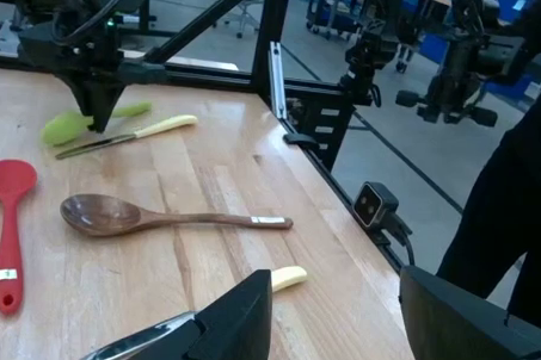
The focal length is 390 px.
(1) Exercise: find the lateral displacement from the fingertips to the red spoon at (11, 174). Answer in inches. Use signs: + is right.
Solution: -11.7
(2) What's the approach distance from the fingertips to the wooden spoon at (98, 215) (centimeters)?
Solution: 24.4
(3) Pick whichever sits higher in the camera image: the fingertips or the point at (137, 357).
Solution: the fingertips
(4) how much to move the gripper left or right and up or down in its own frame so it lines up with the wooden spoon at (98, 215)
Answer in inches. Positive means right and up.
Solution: [-7.8, -2.8]
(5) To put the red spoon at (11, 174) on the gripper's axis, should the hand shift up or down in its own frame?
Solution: down
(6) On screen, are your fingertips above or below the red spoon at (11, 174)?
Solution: below
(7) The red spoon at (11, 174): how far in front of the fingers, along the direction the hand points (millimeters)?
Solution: 277
